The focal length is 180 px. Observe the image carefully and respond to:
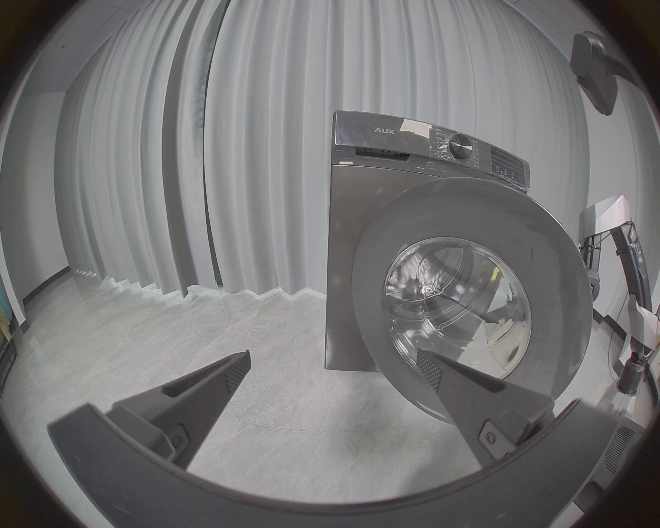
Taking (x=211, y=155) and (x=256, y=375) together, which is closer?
(x=256, y=375)

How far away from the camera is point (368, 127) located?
12.50 inches

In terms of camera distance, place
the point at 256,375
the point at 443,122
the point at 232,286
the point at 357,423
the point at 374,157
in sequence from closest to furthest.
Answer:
the point at 374,157
the point at 357,423
the point at 256,375
the point at 443,122
the point at 232,286

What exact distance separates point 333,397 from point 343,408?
5.3 cm

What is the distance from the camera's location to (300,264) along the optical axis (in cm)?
109.8

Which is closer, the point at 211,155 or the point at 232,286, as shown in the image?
the point at 211,155

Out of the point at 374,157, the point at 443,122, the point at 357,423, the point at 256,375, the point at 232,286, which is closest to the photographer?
the point at 374,157

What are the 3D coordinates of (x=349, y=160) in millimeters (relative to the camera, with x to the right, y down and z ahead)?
(43, -222, 352)

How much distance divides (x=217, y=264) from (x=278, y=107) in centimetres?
98.9

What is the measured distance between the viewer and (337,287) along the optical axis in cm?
48.3

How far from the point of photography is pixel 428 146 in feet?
1.05

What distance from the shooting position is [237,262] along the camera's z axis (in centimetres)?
106.3

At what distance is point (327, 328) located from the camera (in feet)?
1.80

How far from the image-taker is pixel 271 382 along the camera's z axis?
0.59m

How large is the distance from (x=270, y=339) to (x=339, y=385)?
1.278 ft

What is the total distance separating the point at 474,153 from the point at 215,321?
1268 mm

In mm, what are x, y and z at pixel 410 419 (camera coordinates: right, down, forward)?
(279, 540, 460)

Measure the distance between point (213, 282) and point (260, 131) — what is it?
96.2 centimetres

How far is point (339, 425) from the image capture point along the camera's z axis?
459mm

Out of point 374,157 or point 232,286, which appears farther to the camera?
point 232,286

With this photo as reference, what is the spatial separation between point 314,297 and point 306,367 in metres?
0.51

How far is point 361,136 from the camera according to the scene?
0.32m

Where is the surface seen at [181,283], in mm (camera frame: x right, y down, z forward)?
(-924, 129, 919)
